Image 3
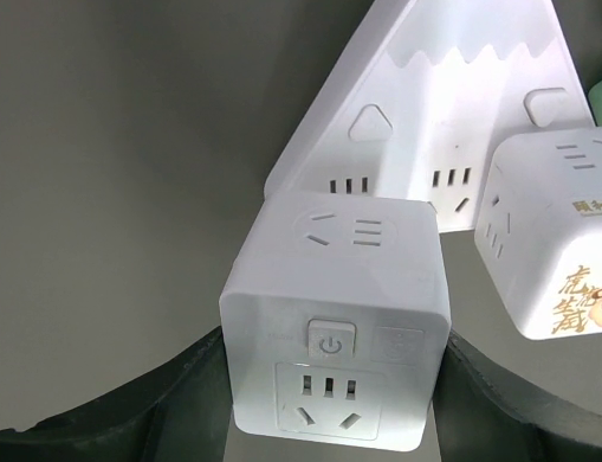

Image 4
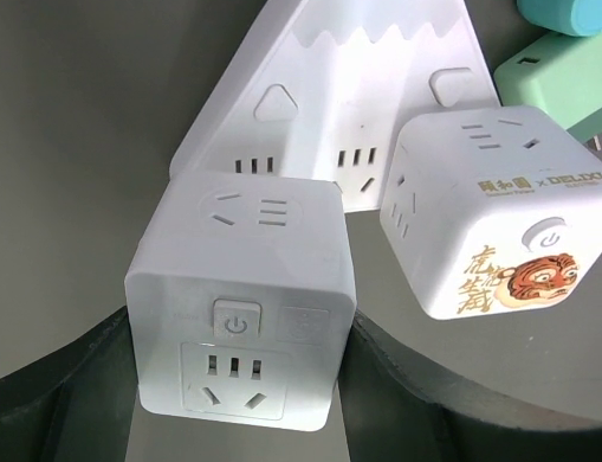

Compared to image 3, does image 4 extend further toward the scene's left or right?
Right.
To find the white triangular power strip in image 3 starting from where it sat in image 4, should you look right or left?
Right.
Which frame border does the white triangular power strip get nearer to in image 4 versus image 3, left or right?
Left.
